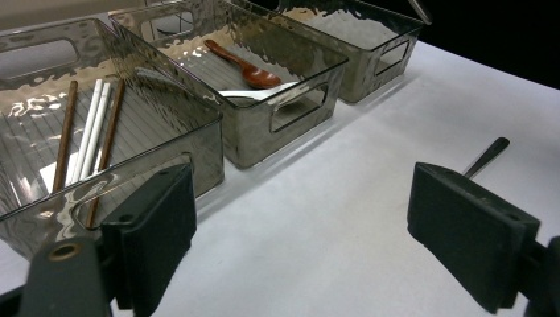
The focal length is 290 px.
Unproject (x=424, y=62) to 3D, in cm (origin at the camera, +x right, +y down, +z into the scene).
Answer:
(24.9, -16.6, 49.1)

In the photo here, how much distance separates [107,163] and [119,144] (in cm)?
2.8

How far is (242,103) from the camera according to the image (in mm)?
365

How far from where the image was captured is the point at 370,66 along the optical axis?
0.35 meters

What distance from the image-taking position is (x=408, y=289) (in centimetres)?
21.6

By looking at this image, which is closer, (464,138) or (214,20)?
(464,138)

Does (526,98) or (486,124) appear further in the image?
(526,98)

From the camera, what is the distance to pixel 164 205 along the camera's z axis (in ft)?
0.24

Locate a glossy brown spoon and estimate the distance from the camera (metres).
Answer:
(245, 65), 0.405 metres

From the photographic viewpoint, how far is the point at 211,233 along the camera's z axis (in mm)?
237

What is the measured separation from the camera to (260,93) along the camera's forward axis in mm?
357

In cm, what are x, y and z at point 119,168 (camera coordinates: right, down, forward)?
(-10.2, 0.6, 18.1)

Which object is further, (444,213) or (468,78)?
(468,78)

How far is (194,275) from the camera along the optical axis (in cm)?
21.2

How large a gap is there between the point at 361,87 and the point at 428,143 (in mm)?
107

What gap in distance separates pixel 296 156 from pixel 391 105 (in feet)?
0.57

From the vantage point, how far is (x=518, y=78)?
47.8 centimetres

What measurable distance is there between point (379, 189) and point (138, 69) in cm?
29.9
